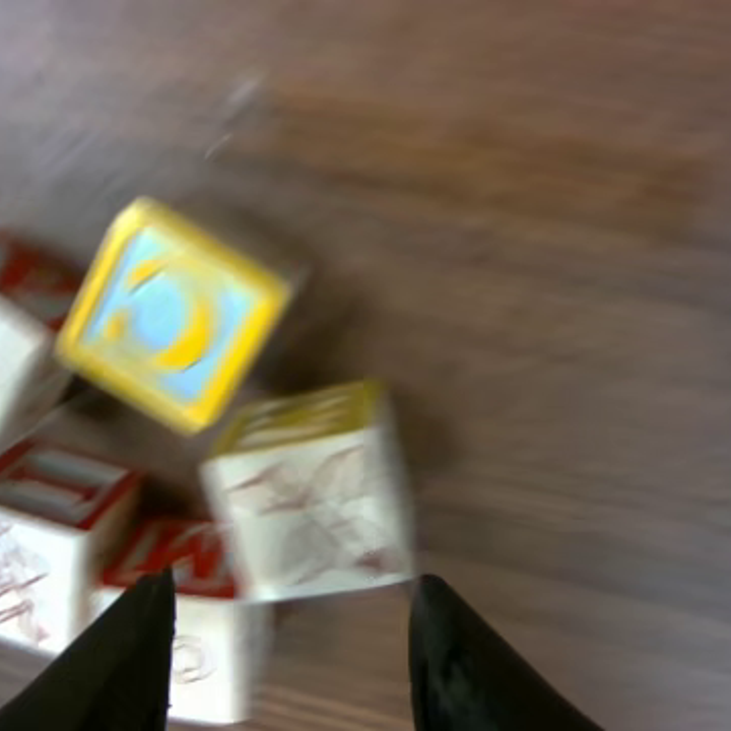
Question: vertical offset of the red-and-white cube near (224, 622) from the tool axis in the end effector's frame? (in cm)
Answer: For the arm to point straight at the red-and-white cube near (224, 622), its up/down shift in the end effector's frame is 2.3 centimeters down.

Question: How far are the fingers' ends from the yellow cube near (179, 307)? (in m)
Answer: 0.049 meters in a straight line.

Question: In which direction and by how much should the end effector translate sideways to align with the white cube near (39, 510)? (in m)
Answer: It comes to 0.049 meters left.

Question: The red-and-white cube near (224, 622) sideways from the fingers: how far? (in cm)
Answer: Roughly 1.3 centimeters left for the red-and-white cube near (224, 622).

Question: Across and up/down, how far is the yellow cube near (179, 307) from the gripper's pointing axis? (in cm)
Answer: Aligning the claw with the yellow cube near (179, 307) in the gripper's frame takes 1.8 centimeters left and 3.5 centimeters up.

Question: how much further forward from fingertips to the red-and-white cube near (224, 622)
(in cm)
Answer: Approximately 1.9 centimeters.

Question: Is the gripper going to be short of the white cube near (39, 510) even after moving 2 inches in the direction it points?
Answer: No

